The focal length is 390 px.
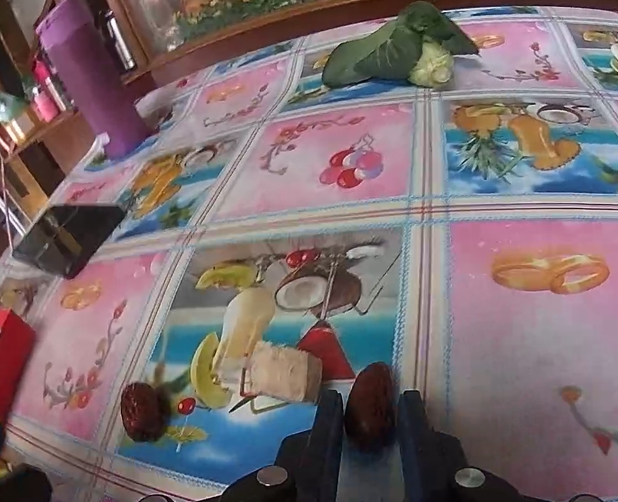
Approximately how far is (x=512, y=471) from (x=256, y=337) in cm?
11.6

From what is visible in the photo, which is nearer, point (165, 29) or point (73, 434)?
point (73, 434)

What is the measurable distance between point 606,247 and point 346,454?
0.466 feet

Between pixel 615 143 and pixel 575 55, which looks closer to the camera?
pixel 615 143

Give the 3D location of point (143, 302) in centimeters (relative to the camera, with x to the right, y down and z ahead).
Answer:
(-9.7, 2.7, 21.3)

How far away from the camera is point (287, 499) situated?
2.77 inches

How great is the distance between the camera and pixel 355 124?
0.277 metres

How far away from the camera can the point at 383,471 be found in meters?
0.110

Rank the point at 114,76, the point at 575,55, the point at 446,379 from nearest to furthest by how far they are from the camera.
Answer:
the point at 446,379
the point at 575,55
the point at 114,76

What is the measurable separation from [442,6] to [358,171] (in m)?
0.962

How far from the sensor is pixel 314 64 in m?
0.395

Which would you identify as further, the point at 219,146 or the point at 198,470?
the point at 219,146

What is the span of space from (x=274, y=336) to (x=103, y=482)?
0.108 metres

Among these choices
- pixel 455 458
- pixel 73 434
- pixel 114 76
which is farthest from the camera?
pixel 114 76

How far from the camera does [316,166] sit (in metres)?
0.250

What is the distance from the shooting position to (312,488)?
73 millimetres

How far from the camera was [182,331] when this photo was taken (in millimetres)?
185

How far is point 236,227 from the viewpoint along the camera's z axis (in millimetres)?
229

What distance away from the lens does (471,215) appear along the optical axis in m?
0.176

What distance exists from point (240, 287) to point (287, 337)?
0.043 meters

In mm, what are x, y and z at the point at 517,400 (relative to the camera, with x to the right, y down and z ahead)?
(69, 49, 110)

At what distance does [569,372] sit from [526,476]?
4.1cm

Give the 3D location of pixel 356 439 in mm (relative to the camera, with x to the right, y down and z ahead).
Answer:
(14, 61, 117)
